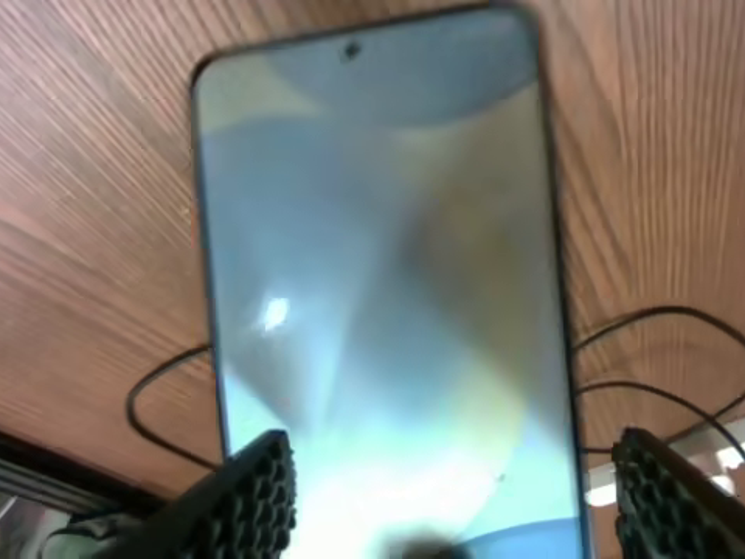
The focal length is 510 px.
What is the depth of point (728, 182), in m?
0.268
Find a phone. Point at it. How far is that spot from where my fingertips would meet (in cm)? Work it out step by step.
Where the fingertips would meet: at (435, 459), depth: about 9.5 cm
Phone: at (379, 191), depth: about 10.5 cm
Ahead = object depth - fingertip depth = 10.5 - 9.5 = 1.0 cm
Right of the fingertips: about -1.2 cm
Down from the fingertips: about -5.2 cm
Total distance = sqrt(ahead^2 + right^2 + down^2) = sqrt(1.0^2 + (-1.2)^2 + (-5.2)^2) = 5.4 cm
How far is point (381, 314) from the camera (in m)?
0.106
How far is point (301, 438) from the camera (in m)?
0.110
